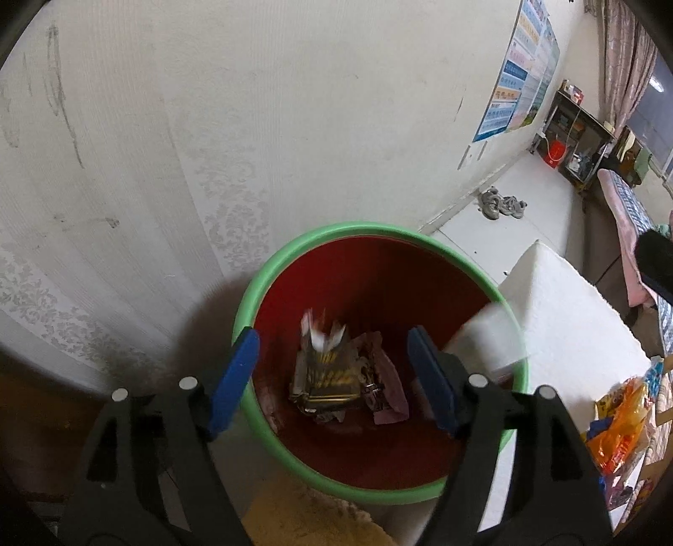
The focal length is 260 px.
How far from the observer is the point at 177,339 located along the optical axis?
338mm

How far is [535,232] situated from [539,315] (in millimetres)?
1153

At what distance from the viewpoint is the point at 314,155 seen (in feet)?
0.94

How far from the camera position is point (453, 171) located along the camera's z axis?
65.9 cm

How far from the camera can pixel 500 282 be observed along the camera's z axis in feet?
2.72

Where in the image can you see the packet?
(326, 376)

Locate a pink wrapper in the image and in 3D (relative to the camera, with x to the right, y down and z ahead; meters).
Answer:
(389,388), at (0.080, 0.183, 0.344)

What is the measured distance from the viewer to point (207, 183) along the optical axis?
21.7 cm

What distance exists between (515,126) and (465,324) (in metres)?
1.19

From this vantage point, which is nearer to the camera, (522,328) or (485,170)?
(522,328)

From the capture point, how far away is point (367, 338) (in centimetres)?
38.6

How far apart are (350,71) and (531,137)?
85.06 inches

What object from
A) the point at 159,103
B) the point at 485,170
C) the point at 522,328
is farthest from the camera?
the point at 485,170

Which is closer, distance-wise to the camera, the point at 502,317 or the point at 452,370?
the point at 452,370

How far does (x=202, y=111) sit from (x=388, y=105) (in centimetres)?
24.5

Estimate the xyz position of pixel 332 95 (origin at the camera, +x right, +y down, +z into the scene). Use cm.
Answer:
(-0.2, -18.2, 23.6)

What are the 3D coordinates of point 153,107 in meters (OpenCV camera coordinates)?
(-0.134, -0.117, 0.129)

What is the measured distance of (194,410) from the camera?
6.2cm

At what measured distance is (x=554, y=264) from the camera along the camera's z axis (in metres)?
0.28

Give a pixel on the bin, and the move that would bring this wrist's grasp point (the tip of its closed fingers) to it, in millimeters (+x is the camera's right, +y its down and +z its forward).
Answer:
[295, 247], offset (-32, -49, 81)
